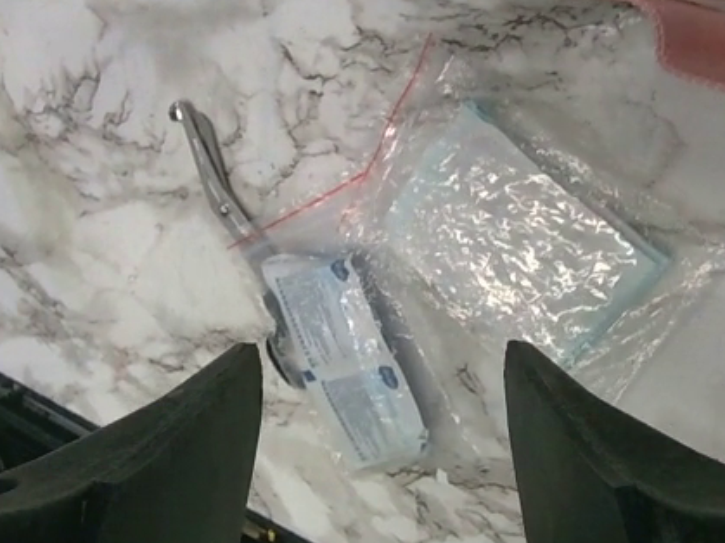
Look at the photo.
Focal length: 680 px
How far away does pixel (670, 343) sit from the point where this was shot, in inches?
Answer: Somewhere near 8.7 inches.
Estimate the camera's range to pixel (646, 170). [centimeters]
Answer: Close to 21.2 centimeters.
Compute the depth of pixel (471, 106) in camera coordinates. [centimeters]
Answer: Approximately 23.9 centimeters.
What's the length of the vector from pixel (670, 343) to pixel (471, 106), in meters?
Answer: I get 0.106 meters.
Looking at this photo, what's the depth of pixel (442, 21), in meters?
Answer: Looks like 0.240 meters.
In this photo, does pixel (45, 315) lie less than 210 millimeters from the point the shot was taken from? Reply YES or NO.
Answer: NO
